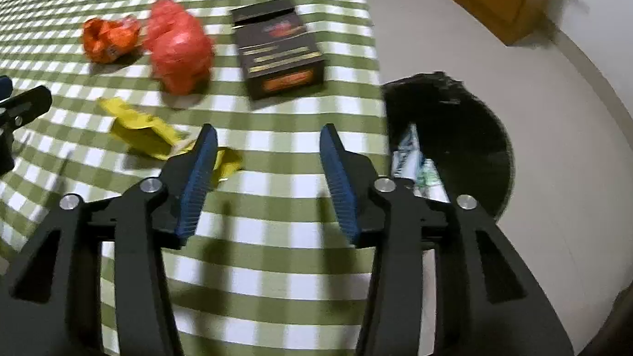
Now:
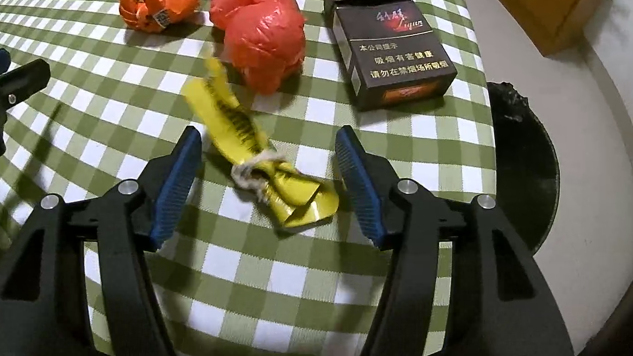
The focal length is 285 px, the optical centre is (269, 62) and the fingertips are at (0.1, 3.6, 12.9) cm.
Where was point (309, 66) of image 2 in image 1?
[217, 73]
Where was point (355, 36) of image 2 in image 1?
[244, 45]
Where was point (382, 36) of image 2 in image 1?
[266, 42]
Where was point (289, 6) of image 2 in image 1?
[194, 31]
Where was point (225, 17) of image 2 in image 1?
[151, 45]
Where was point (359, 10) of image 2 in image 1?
[252, 26]
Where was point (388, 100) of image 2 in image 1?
[272, 89]
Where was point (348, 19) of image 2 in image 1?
[241, 34]
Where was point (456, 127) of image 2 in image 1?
[336, 103]
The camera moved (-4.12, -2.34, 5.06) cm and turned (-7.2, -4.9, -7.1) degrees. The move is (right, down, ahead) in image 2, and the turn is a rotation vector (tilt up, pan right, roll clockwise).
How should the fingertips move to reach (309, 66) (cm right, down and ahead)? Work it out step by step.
In image 1: (217, 73)
Lens distortion: small
With the camera's turn undone = (217, 73) rotated by (7.2, 4.9, 7.1) degrees = (243, 32)
Parallax in x = 243 - 309 = -66 px
Pixels from centre = 243 - 269 = -26 px
Depth = (focal length * move right - pixels from centre * move ahead) / parallax = (285 * (-4.12) - (-26) * 5.06) / (-66) = (-1174.2 - (-131.56)) / (-66) = -1042.64 / (-66) = 15.8 cm
Right of the camera = (x - centre x) * depth / focal length = (309 - 269) * 15.8 / 285 = 2.2 cm
Down from the camera = (y - centre y) * depth / focal length = (66 - 62) * 15.8 / 285 = 0.2 cm
Offset = (right, down, depth) - fingertips = (2.2, 0.2, 15.8) - (0.1, 3.6, 12.9) = (2.1, -3.4, 2.9) cm
Between the fingers? no
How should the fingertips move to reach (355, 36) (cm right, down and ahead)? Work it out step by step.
In image 1: (244, 45)
Lens distortion: small
With the camera's turn undone = (244, 45) rotated by (7.2, 4.9, 7.1) degrees = (273, 7)
Parallax in x = 273 - 355 = -82 px
Pixels from centre = 273 - 269 = 4 px
Depth = (focal length * move right - pixels from centre * move ahead) / parallax = (285 * (-4.12) - 4 * 5.06) / (-82) = (-1174.2 - 20.24) / (-82) = -1194.44 / (-82) = 14.6 cm
Right of the camera ~ 4.6 cm
Down from the camera ~ -1.4 cm
Offset = (right, down, depth) - fingertips = (4.6, -1.4, 14.6) - (0.1, 3.6, 12.9) = (4.5, -5.0, 1.7) cm
Between the fingers? no
